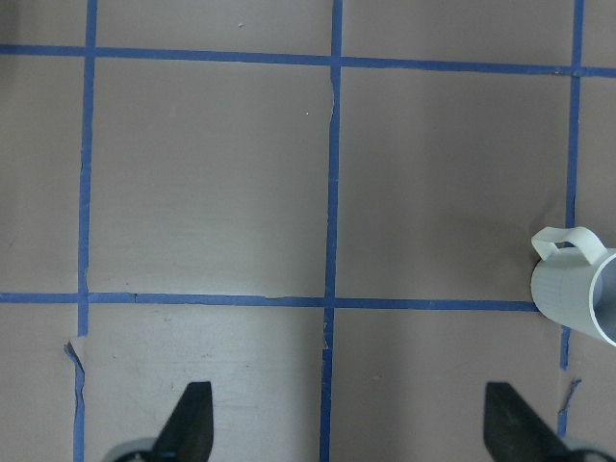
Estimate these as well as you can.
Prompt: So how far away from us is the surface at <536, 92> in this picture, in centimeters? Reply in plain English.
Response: Relative to the camera, the surface at <536, 92> sits at a depth of 45.0 cm.

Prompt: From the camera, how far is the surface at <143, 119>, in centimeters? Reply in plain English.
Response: The camera sees the surface at <143, 119> at a depth of 43.5 cm.

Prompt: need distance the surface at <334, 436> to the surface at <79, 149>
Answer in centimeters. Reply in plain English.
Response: Taking depth into account, the surface at <334, 436> and the surface at <79, 149> are 37.7 cm apart.

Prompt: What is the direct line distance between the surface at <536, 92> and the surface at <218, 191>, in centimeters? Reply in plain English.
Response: The 3D distance between the surface at <536, 92> and the surface at <218, 191> comes to 33.4 cm.

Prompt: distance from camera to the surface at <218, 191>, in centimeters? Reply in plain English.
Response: From where the picture was taken, the surface at <218, 191> is about 43.9 cm away.

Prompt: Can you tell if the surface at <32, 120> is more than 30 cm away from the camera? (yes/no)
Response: yes

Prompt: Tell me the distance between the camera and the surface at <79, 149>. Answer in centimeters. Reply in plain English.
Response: Relative to the camera, the surface at <79, 149> sits at a depth of 43.3 cm.

